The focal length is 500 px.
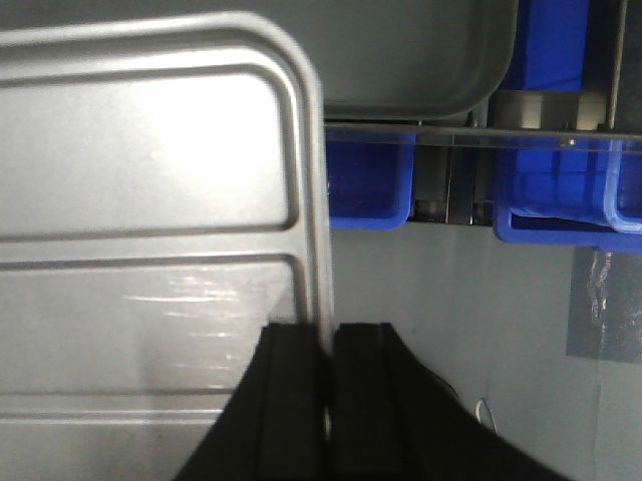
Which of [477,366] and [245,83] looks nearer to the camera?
[245,83]

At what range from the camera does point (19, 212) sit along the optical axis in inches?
5.30

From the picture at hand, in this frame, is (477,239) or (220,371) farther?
(477,239)

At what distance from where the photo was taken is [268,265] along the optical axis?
131mm

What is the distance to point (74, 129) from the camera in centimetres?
12.9

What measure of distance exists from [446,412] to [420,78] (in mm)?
200

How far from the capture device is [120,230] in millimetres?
134

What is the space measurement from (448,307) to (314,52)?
0.890 metres

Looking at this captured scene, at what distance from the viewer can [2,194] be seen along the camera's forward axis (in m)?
0.134

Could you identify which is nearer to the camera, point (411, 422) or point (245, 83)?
point (411, 422)

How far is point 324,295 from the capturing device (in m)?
0.126

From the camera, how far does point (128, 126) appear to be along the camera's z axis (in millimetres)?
127

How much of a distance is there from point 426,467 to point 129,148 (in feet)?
0.337

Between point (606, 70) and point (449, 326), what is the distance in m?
0.864

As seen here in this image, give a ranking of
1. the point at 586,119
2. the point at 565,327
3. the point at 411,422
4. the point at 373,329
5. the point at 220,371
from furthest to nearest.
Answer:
the point at 565,327 > the point at 586,119 > the point at 220,371 > the point at 373,329 > the point at 411,422

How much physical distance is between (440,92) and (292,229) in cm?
15.0

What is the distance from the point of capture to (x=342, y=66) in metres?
0.252

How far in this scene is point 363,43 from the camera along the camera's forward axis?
9.77 inches

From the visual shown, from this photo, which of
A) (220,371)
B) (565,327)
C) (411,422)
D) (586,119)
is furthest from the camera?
(565,327)

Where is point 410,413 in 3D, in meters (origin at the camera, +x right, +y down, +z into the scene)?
(0.014, 0.030, 0.079)

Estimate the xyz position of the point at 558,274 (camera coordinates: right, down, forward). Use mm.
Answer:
(494, 103, 1044)

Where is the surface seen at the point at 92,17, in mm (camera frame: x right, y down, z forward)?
(-107, -98, 235)

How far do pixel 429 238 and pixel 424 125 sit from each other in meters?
0.835
